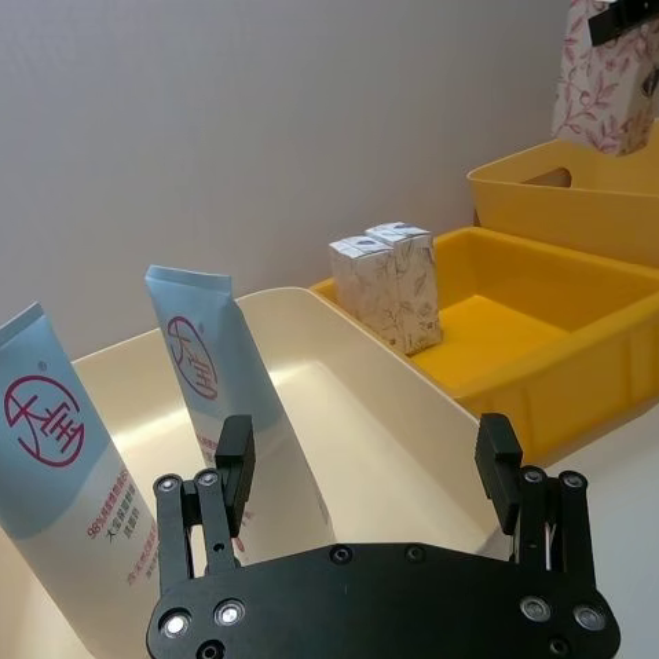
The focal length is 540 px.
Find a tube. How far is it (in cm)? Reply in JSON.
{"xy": [8, 409], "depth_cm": 19.5}
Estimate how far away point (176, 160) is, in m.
0.430
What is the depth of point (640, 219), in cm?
34.4
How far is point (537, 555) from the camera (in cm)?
13.6
